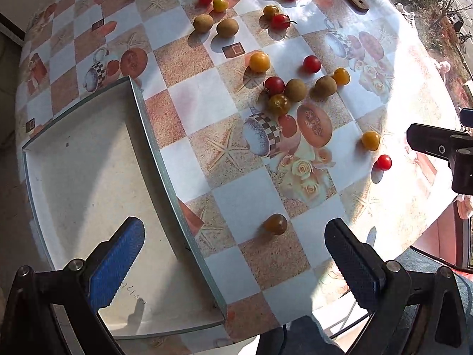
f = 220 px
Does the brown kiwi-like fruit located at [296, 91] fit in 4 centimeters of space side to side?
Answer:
Yes.
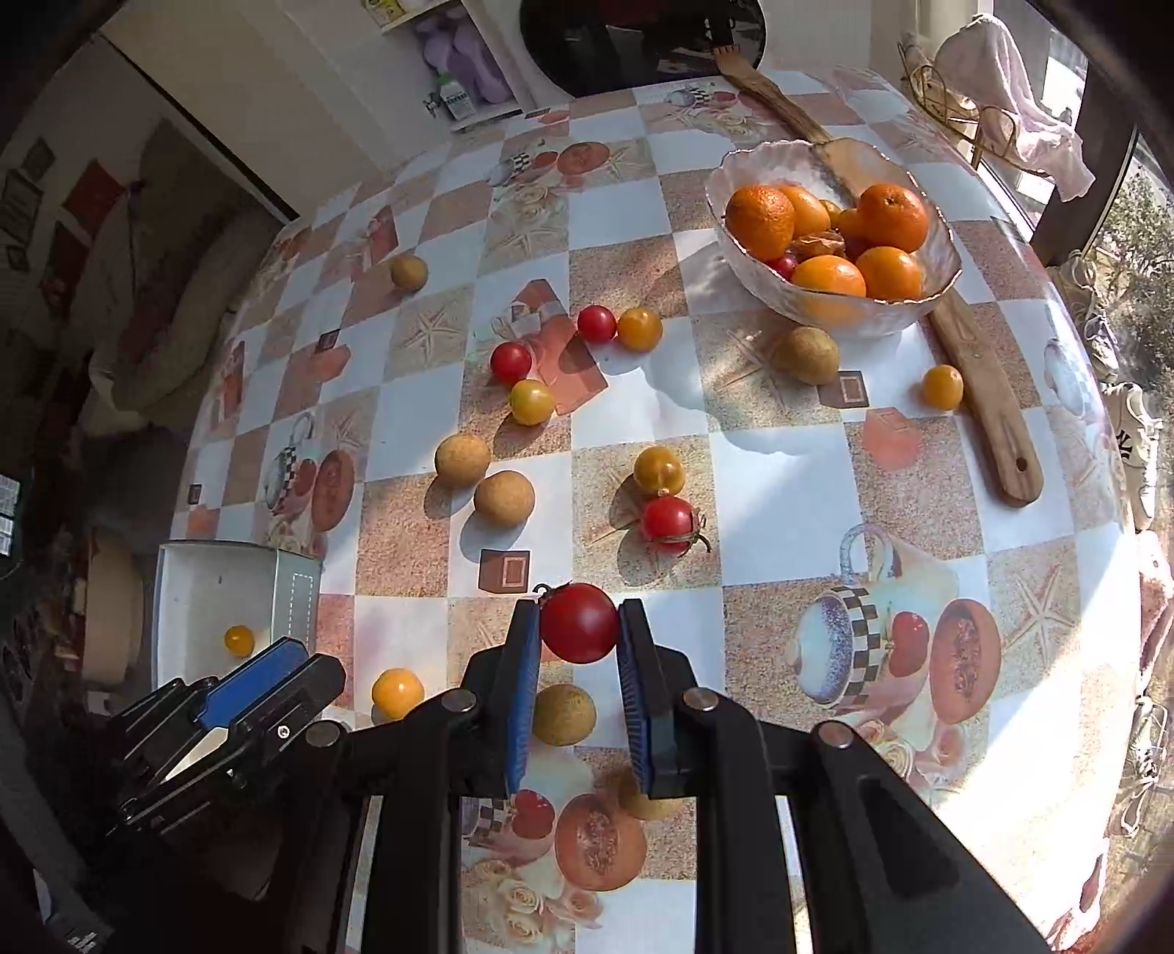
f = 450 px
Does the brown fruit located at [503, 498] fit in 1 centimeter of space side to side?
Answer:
No.
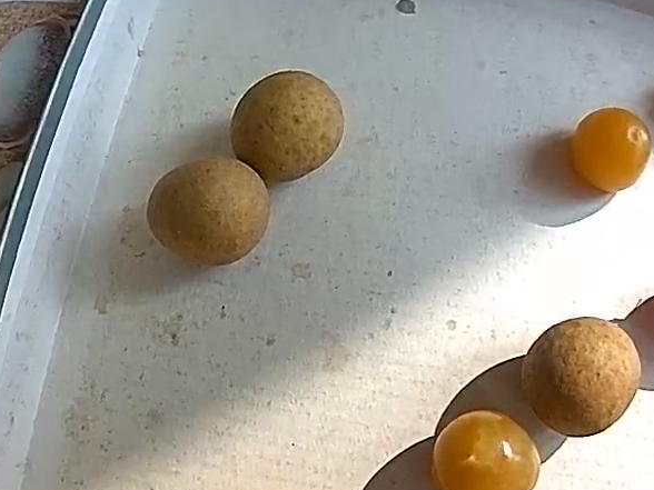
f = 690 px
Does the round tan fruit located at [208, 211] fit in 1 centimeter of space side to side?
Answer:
No.
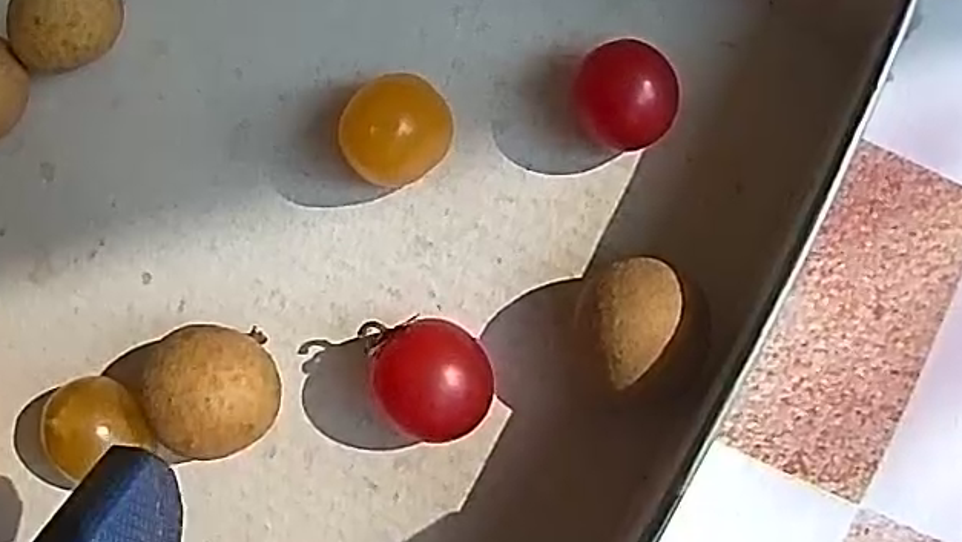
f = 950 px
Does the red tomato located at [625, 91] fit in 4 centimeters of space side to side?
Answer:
Yes.
